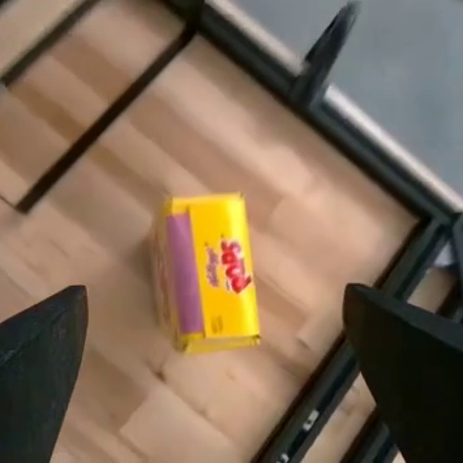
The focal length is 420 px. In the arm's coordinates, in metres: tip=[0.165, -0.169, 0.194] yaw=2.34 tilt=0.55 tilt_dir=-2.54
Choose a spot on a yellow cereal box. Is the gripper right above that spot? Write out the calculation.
Yellow cereal box: pixel (205, 286)
Where the gripper would land: (185, 303)
Offset right in the picture ≈ 0.010 m
Offset up in the picture ≈ 0.007 m
Picture right, in the arm's axes = (cos(yaw), sin(yaw)) = (cos(2.34), sin(2.34)) = (-0.696, 0.718)
Picture up, in the arm's axes = (-sin(yaw), cos(yaw)) = (-0.718, -0.696)
Move = offset right × picture right + offset up × picture up = 0.010 × (-0.696, 0.718) + 0.007 × (-0.718, -0.696) = (-0.012, 0.002) m
New position = tip + move = (0.165, -0.169) + (-0.012, 0.002) = (0.153, -0.167) m
Length of the move = √((-0.012)² + 0.002²) = 0.012 m
Lined up (within 0.02 m)? 0.012 < 0.02, so yes
